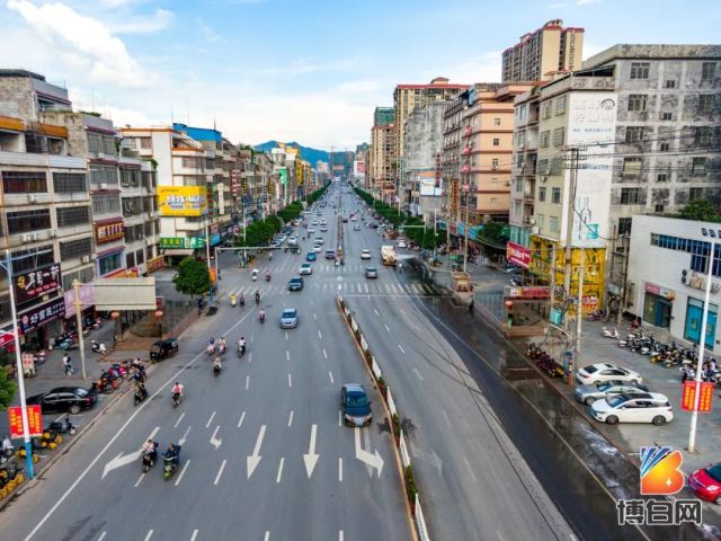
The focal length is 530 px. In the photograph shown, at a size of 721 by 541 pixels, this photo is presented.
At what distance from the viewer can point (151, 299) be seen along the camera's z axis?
42518mm

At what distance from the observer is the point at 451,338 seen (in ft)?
152

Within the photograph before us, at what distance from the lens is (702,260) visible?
4185 centimetres

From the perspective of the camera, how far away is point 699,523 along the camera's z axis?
20265 mm

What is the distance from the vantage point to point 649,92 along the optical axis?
51472 millimetres

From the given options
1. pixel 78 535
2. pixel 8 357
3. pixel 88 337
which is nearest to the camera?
pixel 78 535

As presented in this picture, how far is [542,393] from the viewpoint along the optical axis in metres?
33.8

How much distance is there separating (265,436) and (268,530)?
7.94 m

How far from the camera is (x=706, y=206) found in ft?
154

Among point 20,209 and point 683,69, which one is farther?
point 683,69

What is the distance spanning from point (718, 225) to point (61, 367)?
161ft

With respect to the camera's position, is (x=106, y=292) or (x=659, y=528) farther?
(x=106, y=292)

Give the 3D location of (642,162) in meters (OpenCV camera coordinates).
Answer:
(27.67, -10.54, 52.35)

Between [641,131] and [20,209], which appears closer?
[20,209]

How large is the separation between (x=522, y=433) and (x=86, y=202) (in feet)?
148

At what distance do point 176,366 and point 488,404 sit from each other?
2280 centimetres

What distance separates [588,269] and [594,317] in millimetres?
4694

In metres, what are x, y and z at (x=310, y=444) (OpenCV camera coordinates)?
(-2.50, 8.68, 26.64)

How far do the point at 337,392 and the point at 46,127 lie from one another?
36.5m

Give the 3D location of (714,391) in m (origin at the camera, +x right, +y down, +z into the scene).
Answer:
(22.40, 7.66, 33.75)

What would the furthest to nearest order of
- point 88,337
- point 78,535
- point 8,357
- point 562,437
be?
point 88,337 → point 8,357 → point 562,437 → point 78,535

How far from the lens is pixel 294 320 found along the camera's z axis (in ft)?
164

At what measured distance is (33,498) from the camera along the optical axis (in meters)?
22.5
